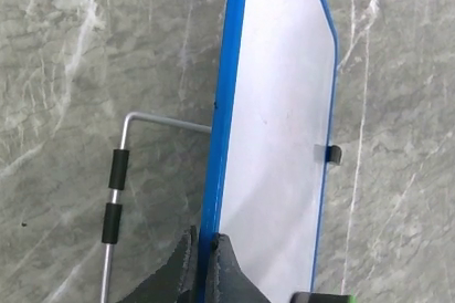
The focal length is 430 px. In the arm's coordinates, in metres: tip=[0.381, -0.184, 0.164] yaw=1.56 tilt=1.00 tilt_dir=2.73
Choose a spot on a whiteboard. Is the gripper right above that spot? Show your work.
Whiteboard: at (265, 179)
Where the gripper would land: (96, 218)
Offset right in the picture: about 0.043 m
Offset up in the picture: about 0.023 m
Picture right, in the arm's axes = (cos(yaw), sin(yaw)) = (cos(1.56), sin(1.56)) = (0.011, 1.000)
Picture up, in the arm's axes = (-sin(yaw), cos(yaw)) = (-1.000, 0.011)
Move = offset right * picture right + offset up * picture up = 0.043 * (0.011, 1.000) + 0.023 * (-1.000, 0.011) = (-0.023, 0.043) m
Goal = tip + move = (0.381, -0.184) + (-0.023, 0.043) = (0.358, -0.141) m
Distance to move = sqrt((-0.023)^2 + 0.043^2) = 0.049 m
Lined up (within 0.02 m)? 0.049 >= 0.02, so no
